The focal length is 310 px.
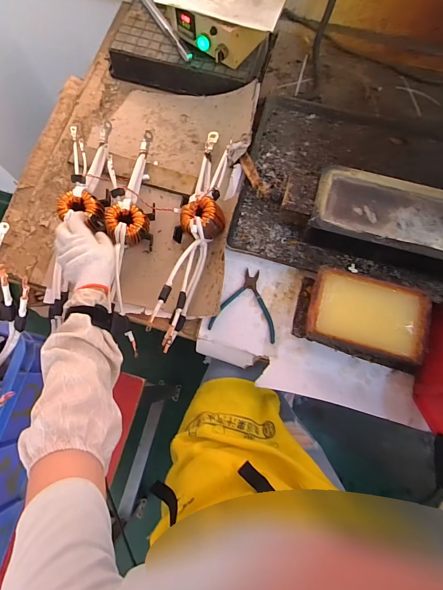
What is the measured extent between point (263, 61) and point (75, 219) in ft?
2.092

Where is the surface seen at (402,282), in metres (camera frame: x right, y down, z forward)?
(0.369, -0.026, 0.634)

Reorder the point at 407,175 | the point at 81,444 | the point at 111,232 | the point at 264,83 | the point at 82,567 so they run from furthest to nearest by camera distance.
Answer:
1. the point at 264,83
2. the point at 407,175
3. the point at 111,232
4. the point at 81,444
5. the point at 82,567

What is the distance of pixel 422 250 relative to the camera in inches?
22.50

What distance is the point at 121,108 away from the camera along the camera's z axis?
0.769m

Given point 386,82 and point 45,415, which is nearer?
point 45,415

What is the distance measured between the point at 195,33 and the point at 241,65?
0.390 ft

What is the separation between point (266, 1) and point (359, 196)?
44.7 centimetres

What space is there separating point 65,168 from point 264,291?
1.784ft

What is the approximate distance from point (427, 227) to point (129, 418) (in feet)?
3.346

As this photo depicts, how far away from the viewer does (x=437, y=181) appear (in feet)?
2.133

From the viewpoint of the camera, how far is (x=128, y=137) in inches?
29.56

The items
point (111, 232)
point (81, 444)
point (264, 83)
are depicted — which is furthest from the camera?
point (264, 83)

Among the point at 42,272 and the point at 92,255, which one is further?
the point at 42,272

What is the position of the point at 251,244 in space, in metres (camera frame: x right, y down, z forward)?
(0.062, -0.106, 0.650)

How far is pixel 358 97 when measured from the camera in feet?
2.524

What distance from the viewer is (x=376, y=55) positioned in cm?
79.2

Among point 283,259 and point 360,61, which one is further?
point 360,61

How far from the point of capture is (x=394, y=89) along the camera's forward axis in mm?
776

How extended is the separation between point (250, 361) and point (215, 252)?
232 mm

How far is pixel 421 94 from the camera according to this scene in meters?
0.763

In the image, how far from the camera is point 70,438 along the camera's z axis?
0.328 meters

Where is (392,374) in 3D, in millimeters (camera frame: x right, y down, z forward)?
(321, 149, 584)
